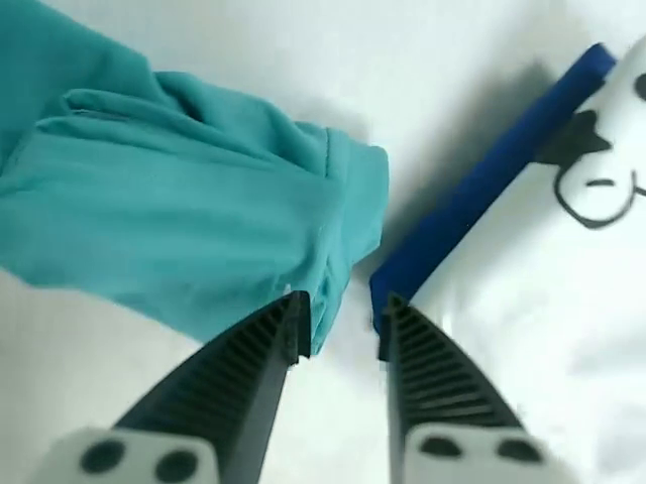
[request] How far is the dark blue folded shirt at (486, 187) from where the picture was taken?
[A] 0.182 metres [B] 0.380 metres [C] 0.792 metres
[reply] A
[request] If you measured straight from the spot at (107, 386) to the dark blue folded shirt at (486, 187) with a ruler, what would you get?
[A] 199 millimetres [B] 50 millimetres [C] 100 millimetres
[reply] A
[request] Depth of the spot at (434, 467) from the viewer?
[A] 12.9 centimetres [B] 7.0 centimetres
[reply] B
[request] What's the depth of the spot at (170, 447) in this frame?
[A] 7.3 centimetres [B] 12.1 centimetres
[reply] A
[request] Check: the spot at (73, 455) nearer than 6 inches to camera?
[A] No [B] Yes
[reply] B
